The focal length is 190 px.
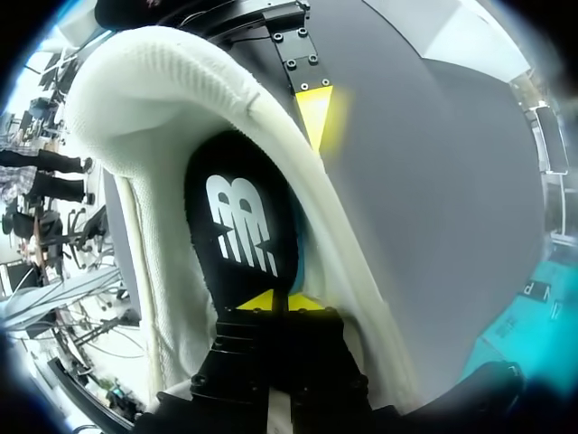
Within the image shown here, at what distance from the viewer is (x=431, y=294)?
117 millimetres

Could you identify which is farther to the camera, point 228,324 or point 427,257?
point 427,257

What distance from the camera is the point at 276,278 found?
0.375ft

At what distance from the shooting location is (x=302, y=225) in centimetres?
10.7

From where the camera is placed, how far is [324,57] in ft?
0.257

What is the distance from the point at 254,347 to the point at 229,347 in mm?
10

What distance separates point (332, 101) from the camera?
0.087 metres

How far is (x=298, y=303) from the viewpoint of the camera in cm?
9.6

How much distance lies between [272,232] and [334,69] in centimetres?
10.3

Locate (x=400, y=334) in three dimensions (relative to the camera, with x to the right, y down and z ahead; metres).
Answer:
(0.104, 0.102, 0.122)

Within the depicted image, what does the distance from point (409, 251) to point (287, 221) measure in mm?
93

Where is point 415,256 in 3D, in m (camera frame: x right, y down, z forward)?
(0.100, 0.028, 0.116)

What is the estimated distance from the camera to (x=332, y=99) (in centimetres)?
8.7

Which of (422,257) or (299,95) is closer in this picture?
(299,95)

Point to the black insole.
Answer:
[239,212]

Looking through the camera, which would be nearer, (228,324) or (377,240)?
(228,324)

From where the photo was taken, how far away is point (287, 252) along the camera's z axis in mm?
111
